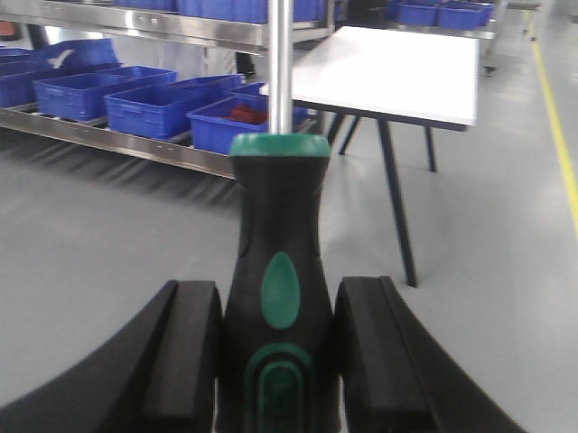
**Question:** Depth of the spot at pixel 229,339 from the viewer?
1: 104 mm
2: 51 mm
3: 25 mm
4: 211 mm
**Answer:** 1

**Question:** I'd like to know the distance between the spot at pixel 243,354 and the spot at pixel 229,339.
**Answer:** 5 mm.

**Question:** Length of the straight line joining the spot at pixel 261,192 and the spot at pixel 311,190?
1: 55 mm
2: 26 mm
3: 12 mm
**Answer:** 3

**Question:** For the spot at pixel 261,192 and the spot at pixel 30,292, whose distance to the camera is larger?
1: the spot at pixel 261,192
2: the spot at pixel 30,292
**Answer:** 2

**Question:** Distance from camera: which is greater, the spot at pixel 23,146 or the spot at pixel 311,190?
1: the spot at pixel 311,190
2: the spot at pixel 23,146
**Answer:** 2

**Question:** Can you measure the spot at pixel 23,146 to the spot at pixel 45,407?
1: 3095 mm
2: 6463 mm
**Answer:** 1

